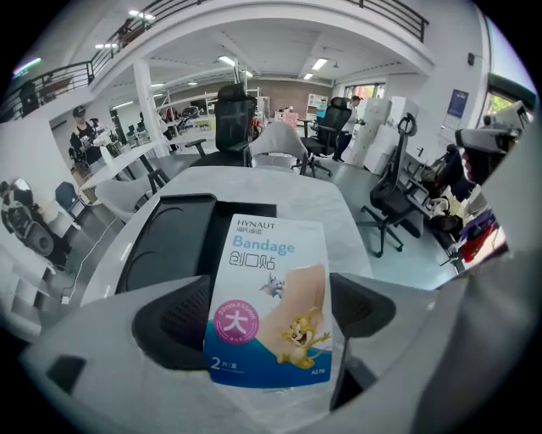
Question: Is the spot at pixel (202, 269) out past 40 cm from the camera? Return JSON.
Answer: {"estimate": false}

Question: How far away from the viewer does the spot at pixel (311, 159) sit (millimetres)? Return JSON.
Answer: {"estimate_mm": 2016}

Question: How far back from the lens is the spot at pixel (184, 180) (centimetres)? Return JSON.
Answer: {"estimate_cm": 42.1}

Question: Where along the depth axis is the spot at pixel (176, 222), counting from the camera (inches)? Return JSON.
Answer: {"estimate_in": 8.3}

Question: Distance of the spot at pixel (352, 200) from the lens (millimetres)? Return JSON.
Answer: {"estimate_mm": 1610}

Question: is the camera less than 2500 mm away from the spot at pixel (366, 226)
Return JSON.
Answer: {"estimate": true}

